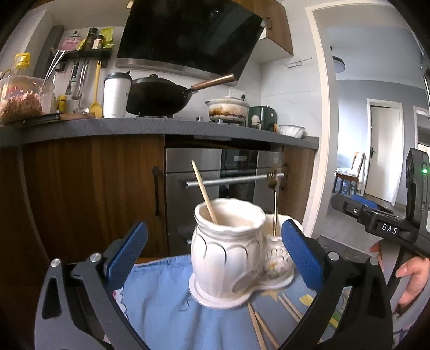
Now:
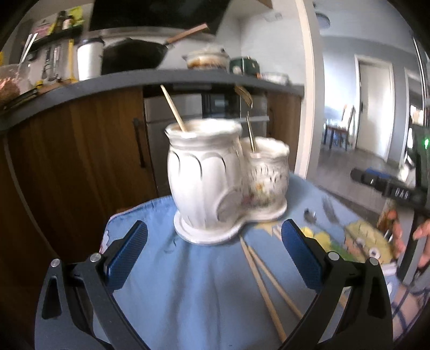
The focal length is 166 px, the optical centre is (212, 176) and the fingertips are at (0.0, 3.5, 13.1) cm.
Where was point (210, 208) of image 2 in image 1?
[228, 285]
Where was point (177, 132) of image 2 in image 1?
[207, 221]
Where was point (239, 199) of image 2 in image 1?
[254, 276]
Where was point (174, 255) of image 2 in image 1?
[187, 315]
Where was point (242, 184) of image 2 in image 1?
[258, 267]
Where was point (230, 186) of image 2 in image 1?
[248, 270]
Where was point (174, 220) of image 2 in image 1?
[189, 282]
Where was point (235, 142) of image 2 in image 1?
[258, 234]
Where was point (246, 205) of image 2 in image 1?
[258, 278]
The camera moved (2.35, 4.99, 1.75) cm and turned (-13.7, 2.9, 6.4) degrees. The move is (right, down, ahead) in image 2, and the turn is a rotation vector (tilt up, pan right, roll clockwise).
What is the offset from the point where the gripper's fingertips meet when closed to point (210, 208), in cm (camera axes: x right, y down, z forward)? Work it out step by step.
In image 1: (228, 285)
Lens distortion: too large to triangulate
Depth by eye ~ 17.5 cm
Right of the camera = (x - centre x) * depth / focal length = (210 - 212) * 17.5 / 166 = -0.2 cm
Down from the camera = (y - centre y) * depth / focal length = (208 - 176) * 17.5 / 166 = 3.4 cm
Offset = (right, down, depth) - fingertips = (-0.2, 3.4, 17.5) - (0.0, 3.5, 13.1) = (-0.2, -0.1, 4.4) cm
Between the fingers? no
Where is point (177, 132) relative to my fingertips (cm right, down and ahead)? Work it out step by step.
In image 1: (207, 221)
Lens distortion: too large to triangulate
Depth by eye ~ 15.4 cm
Right of the camera ~ -3.4 cm
Down from the camera ~ -4.3 cm
Offset = (right, down, depth) - fingertips = (-3.4, -4.3, 15.4) - (0.0, 3.5, 13.1) = (-3.4, -7.8, 2.3) cm
Between the fingers? no
